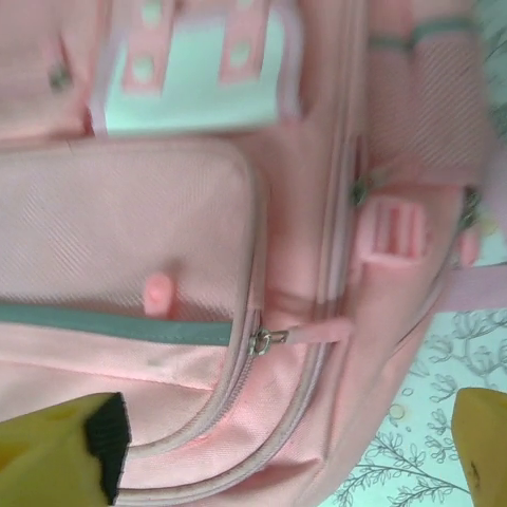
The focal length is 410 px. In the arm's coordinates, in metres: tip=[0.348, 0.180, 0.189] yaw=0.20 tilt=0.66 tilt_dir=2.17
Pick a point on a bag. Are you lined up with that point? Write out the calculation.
Bag: pixel (244, 277)
Spot straight below the gripper: (351, 363)
Offset right in the image ≈ -0.039 m
Offset up in the image ≈ 0.038 m
Image right, in the arm's axes = (cos(yaw), sin(yaw)) = (cos(0.20), sin(0.20)) = (0.980, 0.199)
Image up, in the arm's axes = (-sin(yaw), cos(yaw)) = (-0.199, 0.980)
Move = offset right · image right + offset up · image up = -0.039 · (0.980, 0.199) + 0.038 · (-0.199, 0.980) = (-0.046, 0.029) m
Goal = tip + move = (0.348, 0.180) + (-0.046, 0.029) = (0.302, 0.209) m
Distance to move = √((-0.046)² + 0.029²) = 0.054 m
Lined up (within 0.02 m)? 0.054 ≥ 0.02, so no
